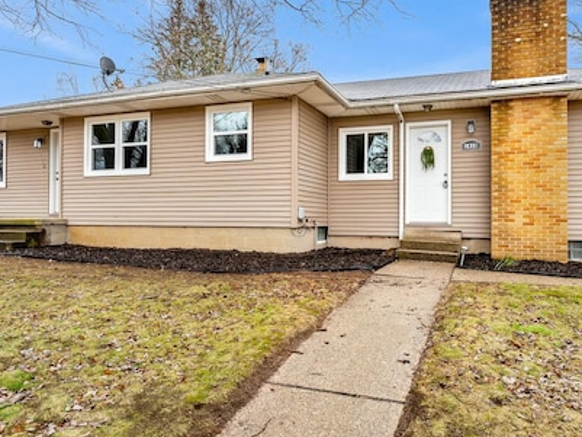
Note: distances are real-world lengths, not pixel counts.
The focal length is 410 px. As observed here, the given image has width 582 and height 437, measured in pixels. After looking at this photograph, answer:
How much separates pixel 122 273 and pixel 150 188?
300 cm

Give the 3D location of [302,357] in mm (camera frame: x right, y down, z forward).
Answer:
(116, 1194, 3567)

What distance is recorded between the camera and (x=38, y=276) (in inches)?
266

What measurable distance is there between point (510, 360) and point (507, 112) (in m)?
5.72

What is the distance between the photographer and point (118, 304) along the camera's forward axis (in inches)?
203

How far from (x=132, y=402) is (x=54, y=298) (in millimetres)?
3160

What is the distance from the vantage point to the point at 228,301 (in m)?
5.13

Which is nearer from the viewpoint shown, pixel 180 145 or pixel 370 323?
pixel 370 323

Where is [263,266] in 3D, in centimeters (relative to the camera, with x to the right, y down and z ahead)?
(-44, 82, 721)

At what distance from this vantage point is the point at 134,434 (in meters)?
2.50

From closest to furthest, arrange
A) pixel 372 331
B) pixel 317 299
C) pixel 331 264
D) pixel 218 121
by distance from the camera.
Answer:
1. pixel 372 331
2. pixel 317 299
3. pixel 331 264
4. pixel 218 121

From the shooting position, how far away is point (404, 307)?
4.83 meters

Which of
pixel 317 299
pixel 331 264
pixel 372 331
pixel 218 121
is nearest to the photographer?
pixel 372 331

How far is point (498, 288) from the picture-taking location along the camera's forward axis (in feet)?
18.0

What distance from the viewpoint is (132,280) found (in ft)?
21.0

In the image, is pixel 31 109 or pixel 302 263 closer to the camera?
pixel 302 263

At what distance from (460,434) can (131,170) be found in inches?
355

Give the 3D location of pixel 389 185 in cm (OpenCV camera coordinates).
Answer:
(220, -74, 887)

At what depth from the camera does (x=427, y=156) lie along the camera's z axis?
855 cm

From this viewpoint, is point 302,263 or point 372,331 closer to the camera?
point 372,331

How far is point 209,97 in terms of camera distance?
8.43 m

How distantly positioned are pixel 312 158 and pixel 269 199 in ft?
4.38

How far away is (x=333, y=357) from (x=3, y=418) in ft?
7.45
